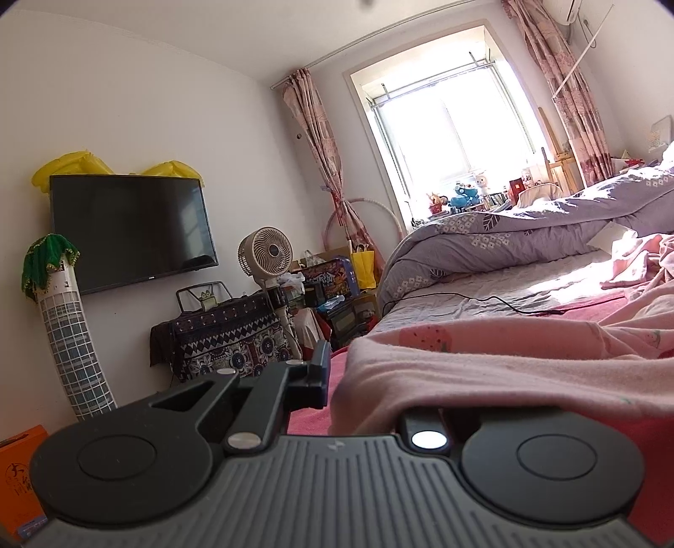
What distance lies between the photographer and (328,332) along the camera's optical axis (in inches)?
77.53

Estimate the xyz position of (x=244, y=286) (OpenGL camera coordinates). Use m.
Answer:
(-0.594, -0.075, -1.919)

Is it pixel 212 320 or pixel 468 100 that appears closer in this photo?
pixel 212 320

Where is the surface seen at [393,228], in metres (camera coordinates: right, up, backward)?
(0.477, 0.394, -2.693)

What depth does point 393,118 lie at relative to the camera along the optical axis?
10.532 ft

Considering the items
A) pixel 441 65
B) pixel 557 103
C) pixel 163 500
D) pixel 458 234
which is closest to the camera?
pixel 163 500

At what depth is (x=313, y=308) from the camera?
1.984m

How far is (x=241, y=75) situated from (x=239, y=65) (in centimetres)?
11.2

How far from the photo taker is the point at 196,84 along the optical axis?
1.856 meters

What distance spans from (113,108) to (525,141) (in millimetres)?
3415

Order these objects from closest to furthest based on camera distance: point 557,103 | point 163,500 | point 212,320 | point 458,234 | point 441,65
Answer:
point 163,500, point 458,234, point 212,320, point 557,103, point 441,65

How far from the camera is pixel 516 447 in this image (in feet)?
0.171

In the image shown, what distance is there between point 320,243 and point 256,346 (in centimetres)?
156.8

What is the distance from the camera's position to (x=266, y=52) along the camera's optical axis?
2238 mm

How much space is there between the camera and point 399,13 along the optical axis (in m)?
2.078

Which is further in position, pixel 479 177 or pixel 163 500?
pixel 479 177

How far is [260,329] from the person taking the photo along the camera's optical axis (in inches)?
60.97

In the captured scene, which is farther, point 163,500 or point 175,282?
point 175,282

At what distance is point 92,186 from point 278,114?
7.112 feet

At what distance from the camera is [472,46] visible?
237.2 centimetres

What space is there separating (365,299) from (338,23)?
2381 mm

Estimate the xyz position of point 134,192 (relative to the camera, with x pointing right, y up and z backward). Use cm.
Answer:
(-97.9, 39.3, -124.3)

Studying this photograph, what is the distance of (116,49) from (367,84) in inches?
97.19
